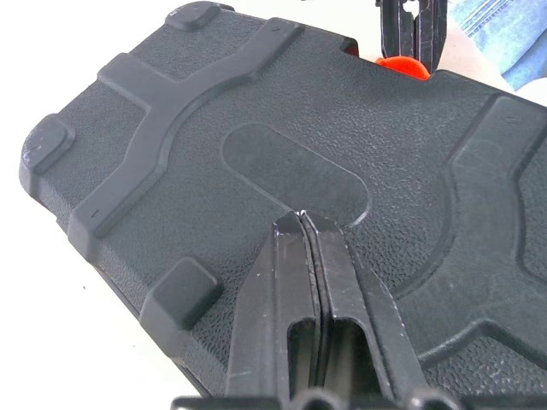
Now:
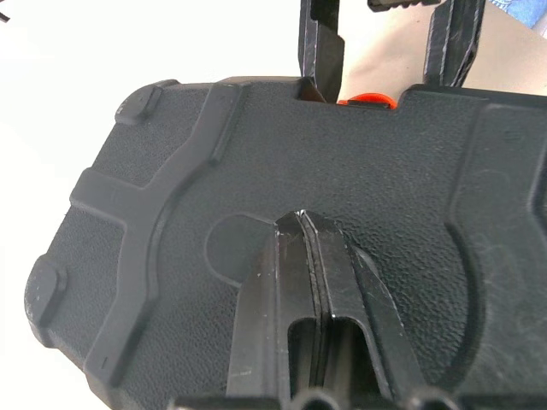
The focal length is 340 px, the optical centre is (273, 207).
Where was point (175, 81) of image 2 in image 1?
[232, 8]
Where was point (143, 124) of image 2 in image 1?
[192, 31]
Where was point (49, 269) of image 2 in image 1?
[57, 126]
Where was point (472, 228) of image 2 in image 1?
[461, 180]
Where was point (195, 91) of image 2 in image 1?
[251, 19]
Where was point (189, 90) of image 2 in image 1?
[246, 16]
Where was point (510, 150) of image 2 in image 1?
[508, 133]
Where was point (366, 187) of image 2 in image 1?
[382, 130]
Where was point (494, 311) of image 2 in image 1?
[461, 242]
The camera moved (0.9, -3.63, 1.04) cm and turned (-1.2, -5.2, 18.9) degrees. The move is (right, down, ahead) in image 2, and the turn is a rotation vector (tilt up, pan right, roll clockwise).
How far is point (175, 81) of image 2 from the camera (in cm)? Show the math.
Match in image 1: (232, 8)
Lens distortion: small
Corrected for the turn = (232, 8) rotated by (1.2, 5.2, -18.9) degrees = (199, 21)
Parallax in y = 21 - 81 = -60 px
Pixels from centre = 21 - 207 = -186 px
Depth = (focal length * move down - pixels from centre * move ahead) / parallax = (340 * (-3.63) - (-186) * 1.04) / (-60) = (-1234.2 - (-193.44)) / (-60) = -1040.76 / (-60) = 17.3 cm
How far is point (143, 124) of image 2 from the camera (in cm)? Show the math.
Match in image 1: (192, 31)
Lens distortion: small
Corrected for the turn = (192, 31) rotated by (1.2, 5.2, -18.9) degrees = (170, 57)
Parallax in y = 57 - 124 = -67 px
Pixels from centre = 57 - 207 = -150 px
Depth = (focal length * move down - pixels from centre * move ahead) / parallax = (340 * (-3.63) - (-150) * 1.04) / (-67) = (-1234.2 - (-156)) / (-67) = -1078.2 / (-67) = 16.1 cm
